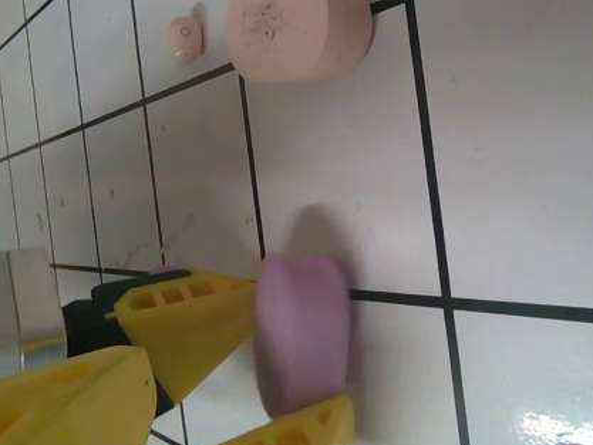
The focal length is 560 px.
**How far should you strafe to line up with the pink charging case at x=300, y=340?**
left: 2.8 centimetres

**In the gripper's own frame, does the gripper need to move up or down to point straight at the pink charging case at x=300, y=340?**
down

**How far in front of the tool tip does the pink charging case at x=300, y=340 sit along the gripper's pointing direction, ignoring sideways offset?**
7.9 centimetres

